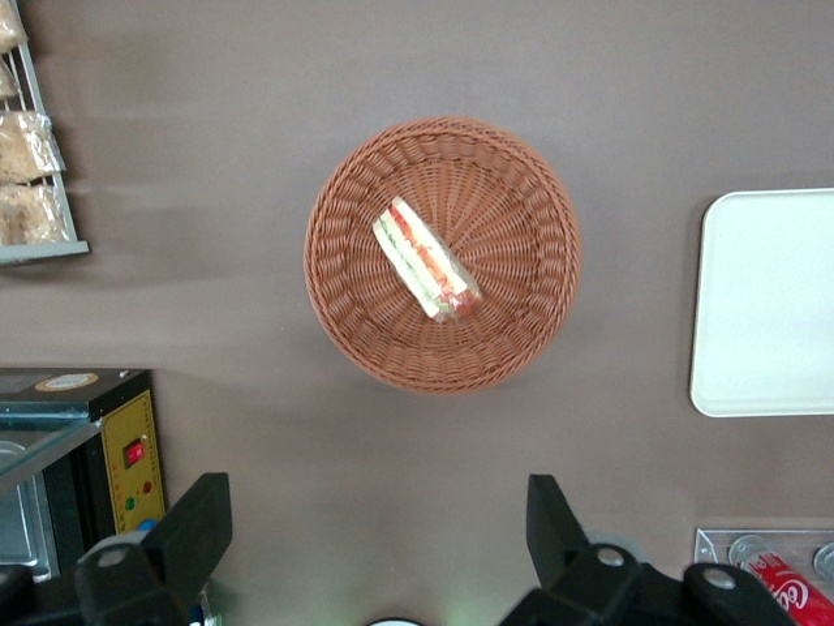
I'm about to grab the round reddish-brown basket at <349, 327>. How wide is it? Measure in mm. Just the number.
291

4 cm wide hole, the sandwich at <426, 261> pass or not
no

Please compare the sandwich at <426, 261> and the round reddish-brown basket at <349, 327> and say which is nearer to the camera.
sandwich

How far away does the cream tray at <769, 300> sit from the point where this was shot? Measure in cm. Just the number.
58.4

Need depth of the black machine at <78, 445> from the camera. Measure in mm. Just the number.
510

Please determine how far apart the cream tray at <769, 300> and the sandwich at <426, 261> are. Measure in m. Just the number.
0.413

